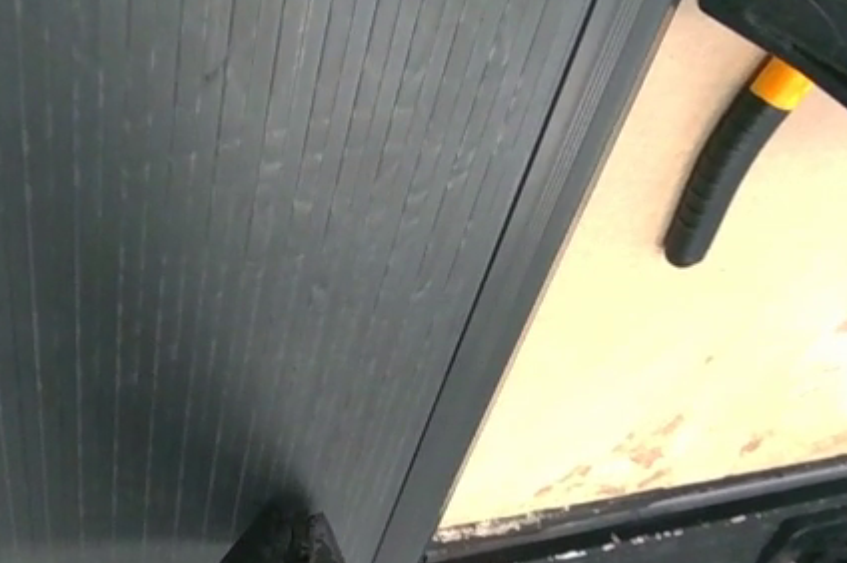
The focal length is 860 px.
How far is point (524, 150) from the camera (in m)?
0.105
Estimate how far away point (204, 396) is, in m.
0.117
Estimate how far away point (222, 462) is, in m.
0.129
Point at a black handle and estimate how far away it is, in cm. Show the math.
Pixel: (752, 118)
Edges: (669, 259), (762, 99)
Span in the image = √((762 - 669)² + (259 - 99)²) = 185 px
Real span ≈ 5.6 cm
Distance from the camera = focal length × real span / span in the image = 860 × 5.6 / 185 = 26.0 cm
